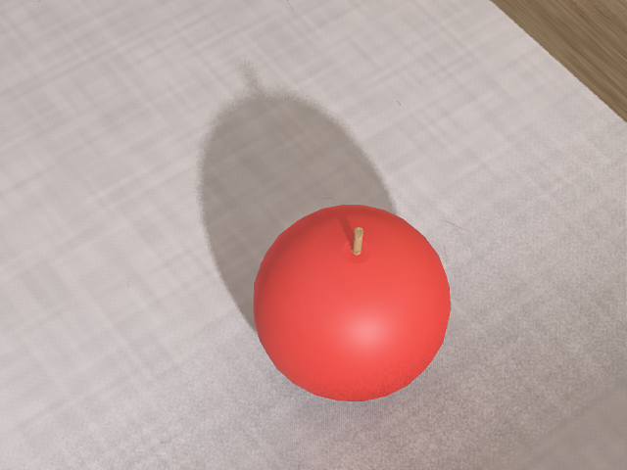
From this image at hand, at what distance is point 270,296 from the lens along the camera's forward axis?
16.39 inches

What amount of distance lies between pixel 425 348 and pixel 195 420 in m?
0.076

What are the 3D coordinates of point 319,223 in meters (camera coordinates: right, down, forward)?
(0.002, -0.003, 0.421)

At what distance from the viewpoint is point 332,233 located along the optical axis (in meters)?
0.416

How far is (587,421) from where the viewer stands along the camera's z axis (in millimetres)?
444

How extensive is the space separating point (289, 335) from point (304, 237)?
2.9 centimetres

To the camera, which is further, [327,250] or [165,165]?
[165,165]

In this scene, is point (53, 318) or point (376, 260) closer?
point (376, 260)

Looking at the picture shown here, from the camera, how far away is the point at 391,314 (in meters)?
0.406

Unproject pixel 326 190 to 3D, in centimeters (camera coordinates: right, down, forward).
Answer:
(0.5, -1.5, 49.2)

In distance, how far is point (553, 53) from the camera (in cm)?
87.0

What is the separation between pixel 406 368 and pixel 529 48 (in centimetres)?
16.9

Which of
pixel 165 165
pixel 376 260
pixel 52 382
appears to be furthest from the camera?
pixel 165 165

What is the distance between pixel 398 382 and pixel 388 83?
14.1cm

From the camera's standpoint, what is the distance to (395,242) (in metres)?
0.415

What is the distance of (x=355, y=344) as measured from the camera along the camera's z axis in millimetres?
406

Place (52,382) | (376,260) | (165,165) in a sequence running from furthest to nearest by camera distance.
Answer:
1. (165,165)
2. (52,382)
3. (376,260)

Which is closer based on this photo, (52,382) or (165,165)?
(52,382)

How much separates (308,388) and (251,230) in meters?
0.077

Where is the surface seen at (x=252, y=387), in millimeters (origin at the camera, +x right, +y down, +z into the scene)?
(-19, 47, 447)

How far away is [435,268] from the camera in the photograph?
0.421 m

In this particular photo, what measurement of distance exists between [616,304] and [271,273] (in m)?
0.123

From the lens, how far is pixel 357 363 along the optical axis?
1.341 ft
